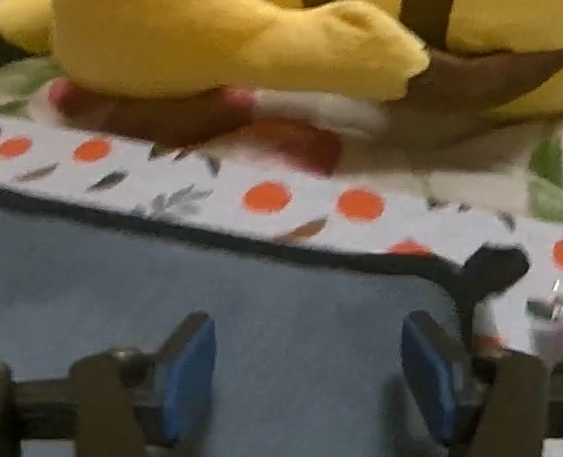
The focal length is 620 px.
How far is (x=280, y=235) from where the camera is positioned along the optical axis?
0.258m

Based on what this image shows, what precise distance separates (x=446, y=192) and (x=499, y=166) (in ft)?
0.134

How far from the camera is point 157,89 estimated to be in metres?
0.330

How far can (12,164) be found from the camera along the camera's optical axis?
0.304 metres

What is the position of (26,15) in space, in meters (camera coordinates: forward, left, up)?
(0.445, 0.205, 0.165)

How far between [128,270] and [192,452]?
84 mm

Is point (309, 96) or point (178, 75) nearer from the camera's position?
point (178, 75)

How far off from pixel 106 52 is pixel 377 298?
0.197m

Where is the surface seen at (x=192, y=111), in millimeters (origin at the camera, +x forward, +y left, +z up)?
(367, 54, 69)

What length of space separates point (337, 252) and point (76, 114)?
0.225 m

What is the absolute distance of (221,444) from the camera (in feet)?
0.553

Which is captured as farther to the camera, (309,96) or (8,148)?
(309,96)

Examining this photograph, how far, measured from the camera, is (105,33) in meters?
0.297

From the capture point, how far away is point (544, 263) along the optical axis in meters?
0.238

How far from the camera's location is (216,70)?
30.1cm

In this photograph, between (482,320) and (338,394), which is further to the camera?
(482,320)

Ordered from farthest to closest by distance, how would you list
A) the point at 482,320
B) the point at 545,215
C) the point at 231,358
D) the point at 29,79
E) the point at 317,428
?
the point at 29,79, the point at 545,215, the point at 482,320, the point at 231,358, the point at 317,428

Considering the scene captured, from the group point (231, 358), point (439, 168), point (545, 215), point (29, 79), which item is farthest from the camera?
point (29, 79)

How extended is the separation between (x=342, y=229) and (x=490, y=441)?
7.54 inches

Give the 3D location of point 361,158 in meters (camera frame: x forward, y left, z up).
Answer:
(0.350, -0.045, 0.039)

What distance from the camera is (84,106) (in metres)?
0.385

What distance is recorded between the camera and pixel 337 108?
368 millimetres

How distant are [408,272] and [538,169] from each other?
0.151m
